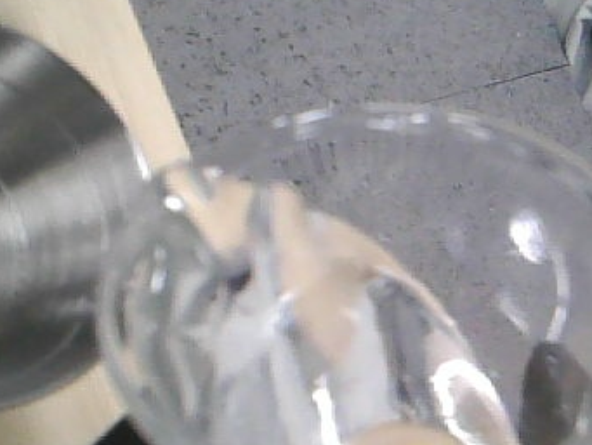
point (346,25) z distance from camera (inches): 14.7
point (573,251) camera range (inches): 3.5
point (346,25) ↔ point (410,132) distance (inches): 11.6
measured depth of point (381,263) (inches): 3.7
